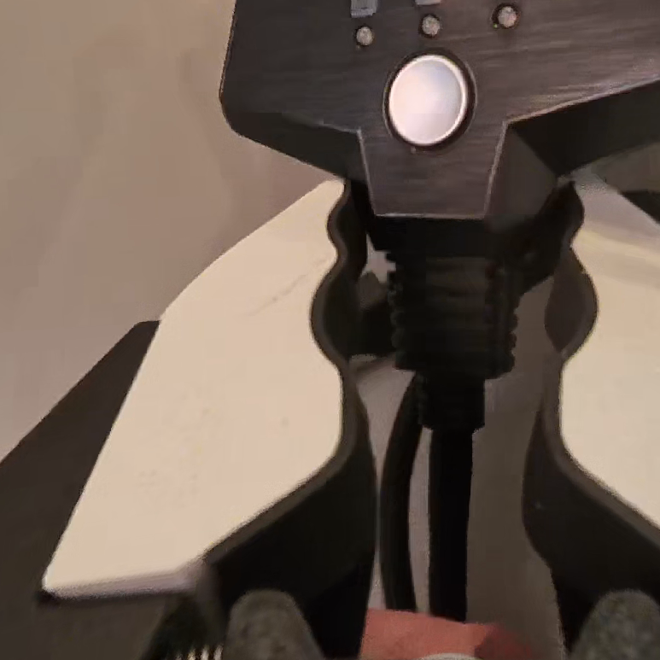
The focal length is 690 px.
[request] Quick one: depth of the surface at (8, 74)? Round it. Tell me briefly.
[reply] 0.25 m.
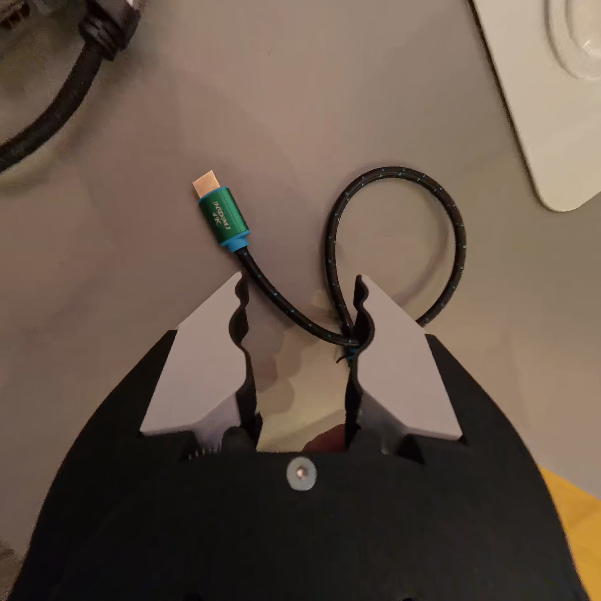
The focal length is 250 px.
[request] Quick one: depth of the surface at (331, 341)? Round it. Tell me briefly.
[reply] 0.15 m.
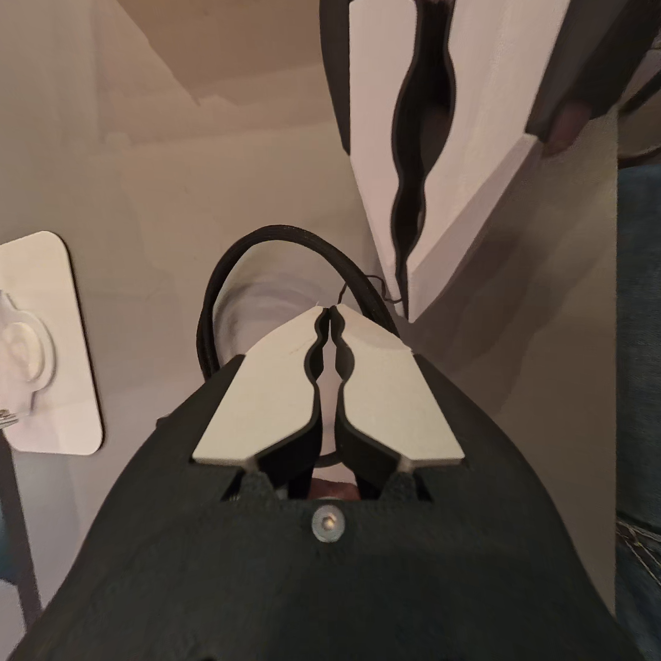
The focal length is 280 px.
[request] Quick one: depth of the surface at (621, 543)? Round it. Tell me briefly.
[reply] 0.18 m.
